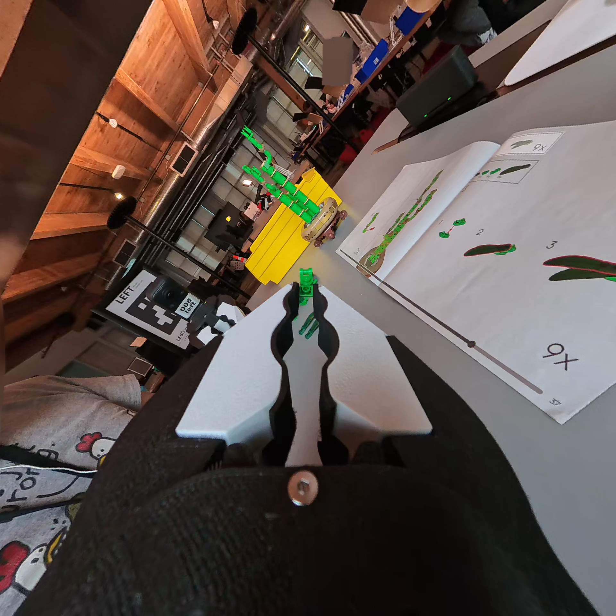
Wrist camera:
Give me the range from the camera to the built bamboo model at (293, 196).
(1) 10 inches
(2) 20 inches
2
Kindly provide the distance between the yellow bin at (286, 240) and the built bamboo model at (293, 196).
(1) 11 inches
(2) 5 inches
2
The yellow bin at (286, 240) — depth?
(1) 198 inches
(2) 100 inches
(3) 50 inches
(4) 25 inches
4
